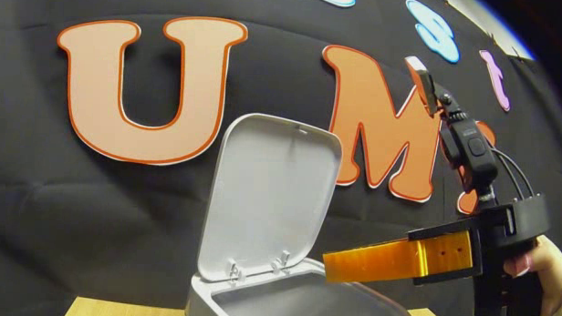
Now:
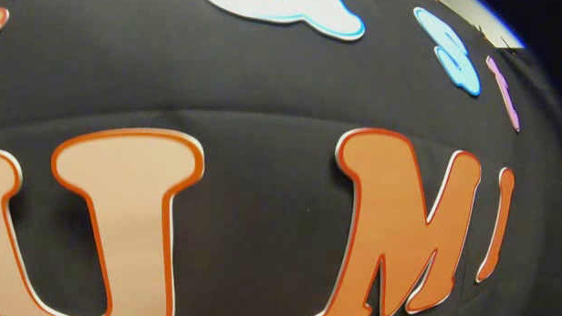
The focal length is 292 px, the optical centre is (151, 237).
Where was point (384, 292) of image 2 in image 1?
[368, 159]
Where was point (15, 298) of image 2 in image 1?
[103, 109]
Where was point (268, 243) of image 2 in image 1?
[281, 95]
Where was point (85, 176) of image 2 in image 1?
[178, 37]
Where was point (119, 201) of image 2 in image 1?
[196, 52]
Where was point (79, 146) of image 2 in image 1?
[178, 23]
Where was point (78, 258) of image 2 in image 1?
[161, 85]
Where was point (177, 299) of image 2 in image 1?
[221, 120]
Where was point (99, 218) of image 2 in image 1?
[182, 60]
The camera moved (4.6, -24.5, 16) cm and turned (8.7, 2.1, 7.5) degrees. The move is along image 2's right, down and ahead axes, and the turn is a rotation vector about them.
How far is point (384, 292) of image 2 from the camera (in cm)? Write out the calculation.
Same point in image 1: (368, 159)
Lens distortion: too large to triangulate
Estimated depth ≈ 32.4 cm
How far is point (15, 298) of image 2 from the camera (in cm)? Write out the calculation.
Same point in image 1: (103, 109)
Lens distortion: too large to triangulate
Estimated depth ≈ 32.3 cm
